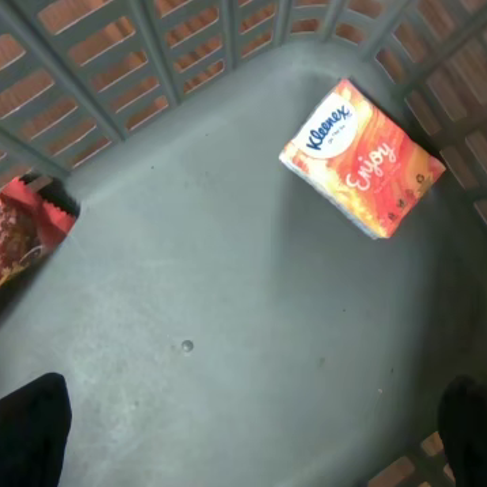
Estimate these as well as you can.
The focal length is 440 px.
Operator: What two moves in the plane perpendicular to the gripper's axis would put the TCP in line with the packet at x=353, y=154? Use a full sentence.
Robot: The lateral and vertical move bringing the gripper in line with the packet at x=353, y=154 is 2.1 in right and 0.5 in up.
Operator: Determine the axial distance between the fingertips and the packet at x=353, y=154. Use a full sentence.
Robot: The approach depth from the fingertips to the packet at x=353, y=154 is about 6.1 in.
